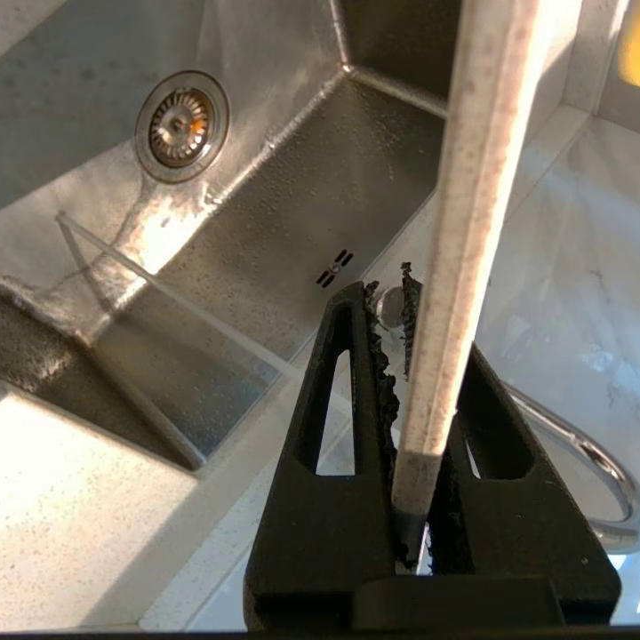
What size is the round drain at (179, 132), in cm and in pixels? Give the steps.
Physical size ≈ 11.4 cm
Edges: (159, 180), (204, 73)
Size in the image = √((204 − 159)² + (180 − 73)²) = 116 px
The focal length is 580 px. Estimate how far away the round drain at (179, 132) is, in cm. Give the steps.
Distance = focal length × physical size ÷ size in the image = 580 × 11.4 ÷ 116 = 57.0 cm
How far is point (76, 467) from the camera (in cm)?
38.4
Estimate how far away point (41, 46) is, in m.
0.429
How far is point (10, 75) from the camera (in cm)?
42.4
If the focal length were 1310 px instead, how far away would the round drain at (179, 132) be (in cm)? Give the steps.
Distance = focal length × physical size ÷ size in the image = 1310 × 11.4 ÷ 116 = 128.7 cm
